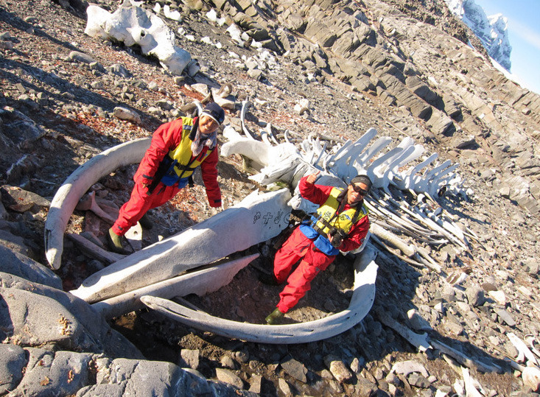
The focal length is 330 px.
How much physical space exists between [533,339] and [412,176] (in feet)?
12.8

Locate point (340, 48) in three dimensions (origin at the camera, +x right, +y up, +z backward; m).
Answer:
(4.18, 8.89, -19.36)

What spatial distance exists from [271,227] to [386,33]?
92.5ft

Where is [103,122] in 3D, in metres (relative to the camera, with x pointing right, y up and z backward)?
(-2.59, 1.18, -5.10)

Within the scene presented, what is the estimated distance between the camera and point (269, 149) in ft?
17.2

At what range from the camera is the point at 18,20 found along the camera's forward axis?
6.79 m

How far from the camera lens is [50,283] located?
2.32m

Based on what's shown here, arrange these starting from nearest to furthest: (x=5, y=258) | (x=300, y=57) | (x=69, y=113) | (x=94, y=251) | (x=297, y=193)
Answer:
(x=5, y=258) → (x=94, y=251) → (x=297, y=193) → (x=69, y=113) → (x=300, y=57)

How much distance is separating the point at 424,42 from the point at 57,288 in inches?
1284

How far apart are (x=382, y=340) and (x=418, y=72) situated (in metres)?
21.8

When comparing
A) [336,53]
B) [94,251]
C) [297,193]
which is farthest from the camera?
[336,53]

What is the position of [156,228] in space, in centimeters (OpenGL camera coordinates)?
(-137, -37, -396)

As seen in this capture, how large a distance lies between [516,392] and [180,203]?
4.94m

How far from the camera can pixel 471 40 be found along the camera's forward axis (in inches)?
1495

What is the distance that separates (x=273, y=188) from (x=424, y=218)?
4.32 metres

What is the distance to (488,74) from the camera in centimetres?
2494

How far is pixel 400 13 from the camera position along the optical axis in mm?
30906

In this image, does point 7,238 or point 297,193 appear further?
point 297,193

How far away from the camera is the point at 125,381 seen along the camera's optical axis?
5.75ft

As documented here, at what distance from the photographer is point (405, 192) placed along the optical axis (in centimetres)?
805

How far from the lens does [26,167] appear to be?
3.70 m

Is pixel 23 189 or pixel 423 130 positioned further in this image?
pixel 423 130
